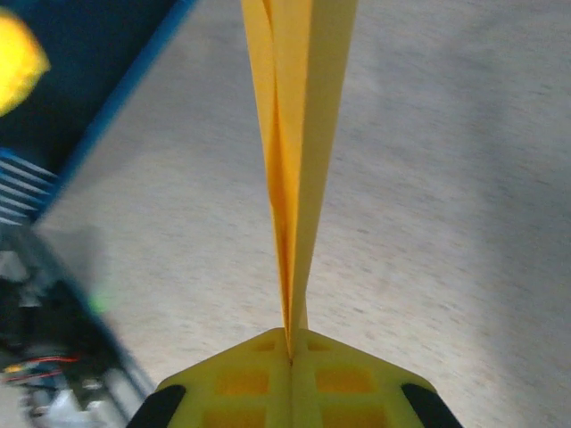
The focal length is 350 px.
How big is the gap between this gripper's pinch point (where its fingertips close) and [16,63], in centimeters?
20.5

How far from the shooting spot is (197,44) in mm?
599

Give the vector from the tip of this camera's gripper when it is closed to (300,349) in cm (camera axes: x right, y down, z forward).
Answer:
(0.2, -0.6, -1.6)

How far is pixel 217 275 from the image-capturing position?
39.5cm

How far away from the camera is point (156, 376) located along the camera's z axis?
1.248 feet

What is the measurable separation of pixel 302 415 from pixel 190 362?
1.156 ft

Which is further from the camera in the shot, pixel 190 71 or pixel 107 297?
pixel 190 71

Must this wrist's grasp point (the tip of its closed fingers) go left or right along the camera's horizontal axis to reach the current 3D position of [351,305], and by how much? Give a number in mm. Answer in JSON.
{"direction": "right", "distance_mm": 57}

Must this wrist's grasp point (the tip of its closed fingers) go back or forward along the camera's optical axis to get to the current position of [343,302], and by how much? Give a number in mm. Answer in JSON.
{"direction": "forward", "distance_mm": 227}

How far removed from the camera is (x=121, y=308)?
0.444 metres

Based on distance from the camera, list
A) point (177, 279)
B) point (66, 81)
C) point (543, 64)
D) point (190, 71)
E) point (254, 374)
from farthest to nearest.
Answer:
point (66, 81) → point (190, 71) → point (177, 279) → point (543, 64) → point (254, 374)

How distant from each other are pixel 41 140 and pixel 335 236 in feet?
1.928

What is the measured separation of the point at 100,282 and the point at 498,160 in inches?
19.65

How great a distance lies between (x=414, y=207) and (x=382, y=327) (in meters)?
0.113

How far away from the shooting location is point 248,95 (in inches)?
19.19

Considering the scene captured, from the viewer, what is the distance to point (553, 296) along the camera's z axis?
0.827ft

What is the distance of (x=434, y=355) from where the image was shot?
272 mm

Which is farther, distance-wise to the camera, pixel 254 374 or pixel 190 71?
pixel 190 71

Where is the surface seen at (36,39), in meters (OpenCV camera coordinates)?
(-0.412, -0.292, 0.568)

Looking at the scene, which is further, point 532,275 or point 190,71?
point 190,71

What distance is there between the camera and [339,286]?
327mm

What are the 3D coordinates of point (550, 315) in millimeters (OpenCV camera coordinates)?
(190, 70, 249)

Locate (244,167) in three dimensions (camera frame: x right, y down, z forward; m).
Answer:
(-0.054, -0.063, 0.440)

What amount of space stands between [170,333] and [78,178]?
37.8cm

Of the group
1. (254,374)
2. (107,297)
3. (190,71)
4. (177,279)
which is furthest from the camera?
(190,71)

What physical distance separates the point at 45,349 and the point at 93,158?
345 mm

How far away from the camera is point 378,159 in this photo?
35.9cm
